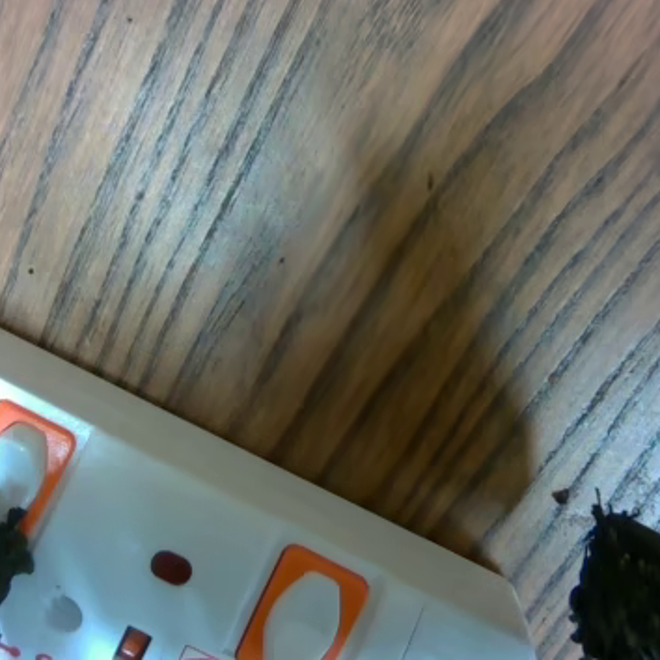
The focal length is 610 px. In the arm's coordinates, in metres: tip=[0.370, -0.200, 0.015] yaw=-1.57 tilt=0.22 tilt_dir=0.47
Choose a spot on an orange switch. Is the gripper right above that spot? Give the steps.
Orange switch: pixel (310, 606)
Going straight down, the gripper lands at: (302, 515)
Offset right in the image ≈ 0.002 m
Offset up in the image ≈ -0.013 m
Image right, in the arm's axes = (cos(yaw), sin(yaw)) = (cos(-1.57), sin(-1.57)) = (0.001, -1.000)
Image up, in the arm's axes = (-sin(yaw), cos(yaw)) = (1.000, 0.001)
Move = offset right · image right + offset up · image up = 0.002 · (0.001, -1.000) + (-0.013) · (1.000, 0.001) = (-0.013, -0.002) m
New position = tip + move = (0.370, -0.200) + (-0.013, -0.002) = (0.357, -0.202) m
Length of the move = √((-0.013)² + (-0.002)²) = 0.013 m
Lined up (within 0.02 m)? 0.013 < 0.02, so yes
